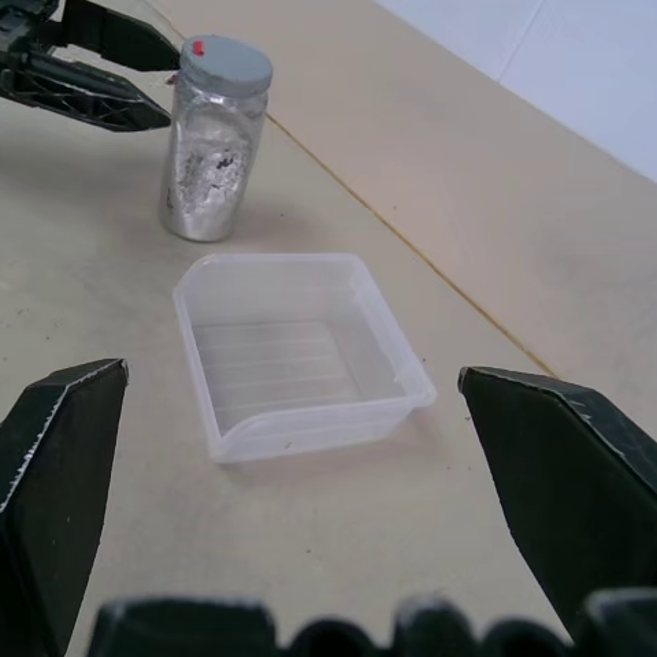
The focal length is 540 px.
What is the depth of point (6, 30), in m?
0.26
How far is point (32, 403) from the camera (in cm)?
7.3
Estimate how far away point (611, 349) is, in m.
0.38
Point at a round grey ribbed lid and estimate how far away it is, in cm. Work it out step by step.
Position in the image: (226, 67)
Opposite edges: (181, 55), (271, 77)
Apparent span = sqrt((271 - 181)**2 + (77 - 55)**2) = 93 px
True span ~ 4.9 cm
Distance from the camera = focal length * true span / apparent span = 540 * 4.9 / 93 = 28.5 cm
